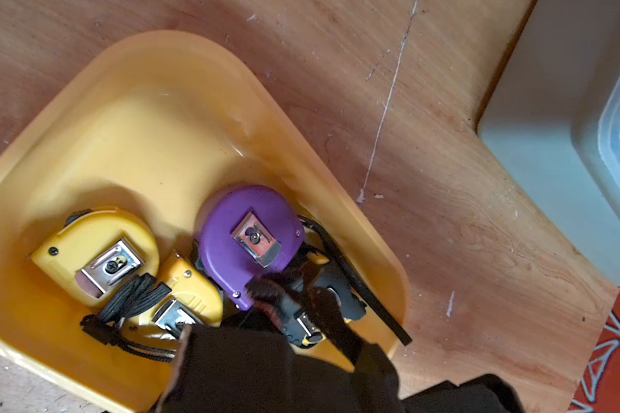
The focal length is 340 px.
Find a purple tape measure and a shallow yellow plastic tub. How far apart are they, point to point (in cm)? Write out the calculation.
Purple tape measure: pixel (252, 231), depth ≈ 22.2 cm
Shallow yellow plastic tub: pixel (164, 126), depth ≈ 21.6 cm
Difference in the image plane ≈ 8.4 cm
Depth difference = 22.2 − 21.6 = 0.6 cm
Total distance = √(difference in the image plane² + depth difference²) = √(8.4² + 0.6²) = 8.4 cm
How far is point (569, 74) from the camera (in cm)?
26.7
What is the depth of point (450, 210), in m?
0.345
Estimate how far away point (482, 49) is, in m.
0.319
